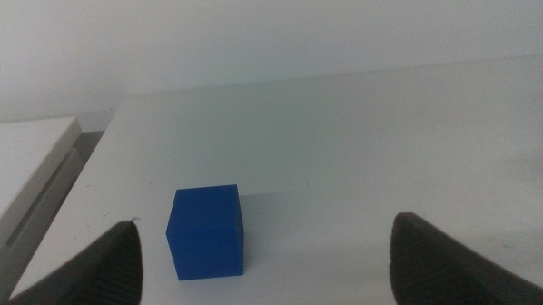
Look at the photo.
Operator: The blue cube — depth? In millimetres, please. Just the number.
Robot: 288
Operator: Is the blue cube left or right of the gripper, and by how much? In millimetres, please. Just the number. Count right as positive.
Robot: -37
